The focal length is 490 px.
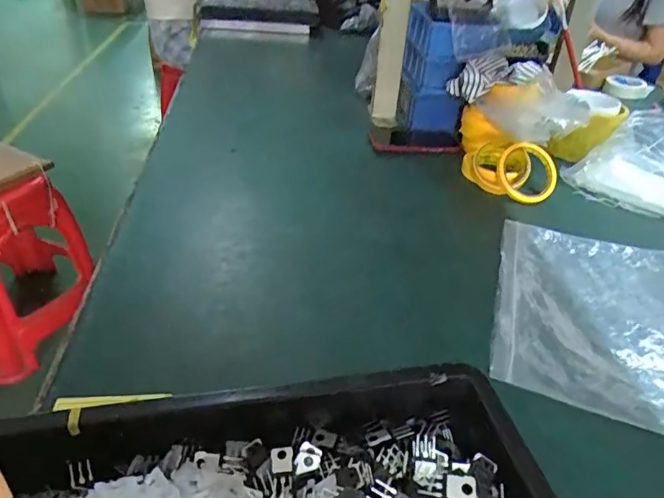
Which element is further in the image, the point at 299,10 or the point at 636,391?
the point at 299,10

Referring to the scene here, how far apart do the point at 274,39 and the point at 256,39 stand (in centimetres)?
7.1

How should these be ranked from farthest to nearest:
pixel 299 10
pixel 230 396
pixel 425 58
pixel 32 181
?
pixel 299 10 → pixel 32 181 → pixel 425 58 → pixel 230 396

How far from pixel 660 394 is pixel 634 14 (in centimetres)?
178.5

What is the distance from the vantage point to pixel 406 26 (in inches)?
39.52

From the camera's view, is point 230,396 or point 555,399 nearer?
point 230,396

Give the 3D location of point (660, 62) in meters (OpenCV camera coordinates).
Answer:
(1.261, -0.718, 1.897)

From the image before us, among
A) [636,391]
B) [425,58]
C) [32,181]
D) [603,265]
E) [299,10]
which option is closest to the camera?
[636,391]

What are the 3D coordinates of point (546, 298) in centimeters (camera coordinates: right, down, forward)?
(24.8, 5.7, 57.0)

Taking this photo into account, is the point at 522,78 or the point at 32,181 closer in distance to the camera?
the point at 522,78

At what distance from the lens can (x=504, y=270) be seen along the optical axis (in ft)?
1.972

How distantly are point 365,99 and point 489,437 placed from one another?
0.873m

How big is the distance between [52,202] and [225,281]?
880mm

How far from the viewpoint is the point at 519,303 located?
1.797 feet

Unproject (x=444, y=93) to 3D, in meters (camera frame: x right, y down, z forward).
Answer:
(0.213, -0.294, 0.934)

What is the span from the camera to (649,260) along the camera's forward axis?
643mm

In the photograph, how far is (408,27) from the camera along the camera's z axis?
3.228ft

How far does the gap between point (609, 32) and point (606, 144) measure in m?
1.230

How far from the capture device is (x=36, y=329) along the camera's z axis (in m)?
1.292

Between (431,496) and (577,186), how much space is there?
2.191 ft

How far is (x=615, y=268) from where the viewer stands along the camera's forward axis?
63.0cm

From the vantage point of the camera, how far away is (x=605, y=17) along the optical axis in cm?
173.0

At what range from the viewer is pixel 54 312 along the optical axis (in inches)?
51.13
